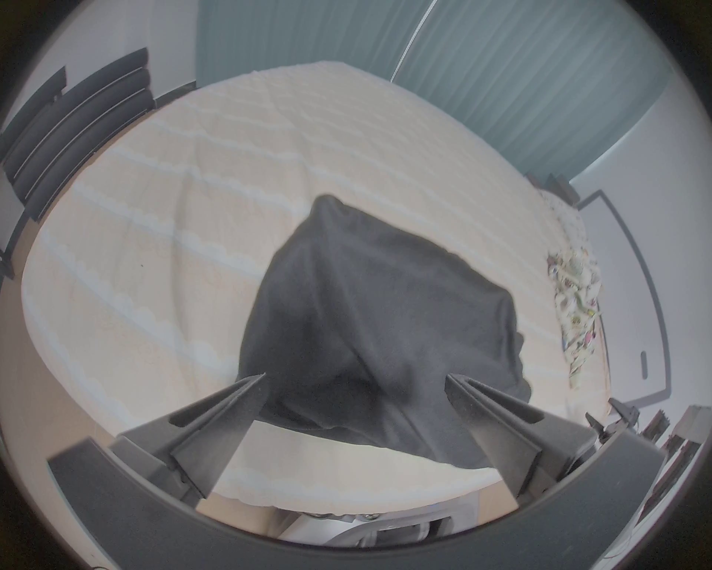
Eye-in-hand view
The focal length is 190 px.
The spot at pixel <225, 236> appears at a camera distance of 14.8 cm.
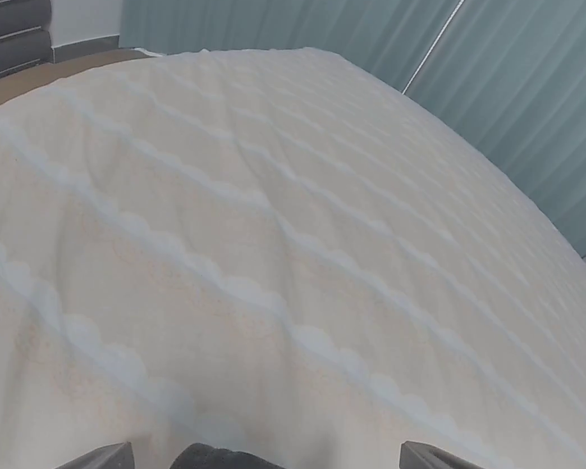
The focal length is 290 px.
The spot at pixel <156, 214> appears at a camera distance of 18.8 cm.
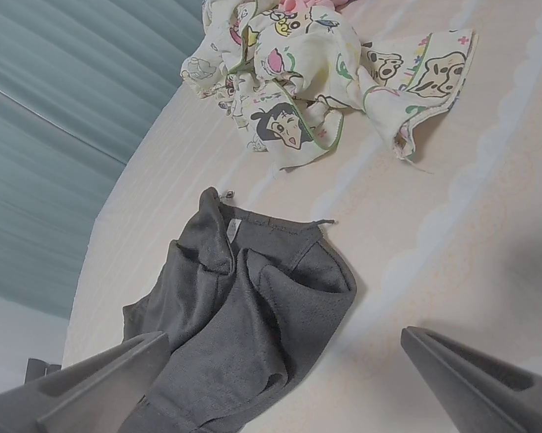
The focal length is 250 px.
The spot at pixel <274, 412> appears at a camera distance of 13.0 cm.
